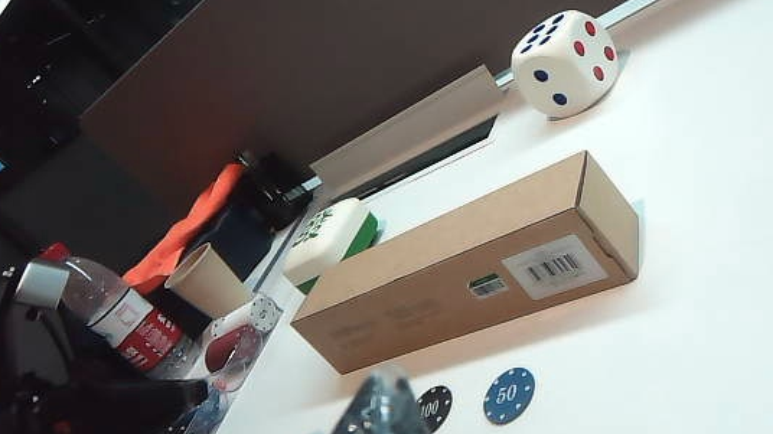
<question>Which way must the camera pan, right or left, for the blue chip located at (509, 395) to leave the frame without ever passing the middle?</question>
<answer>Left.</answer>
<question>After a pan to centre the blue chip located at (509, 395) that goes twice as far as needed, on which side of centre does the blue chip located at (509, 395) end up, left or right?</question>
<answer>Left.</answer>
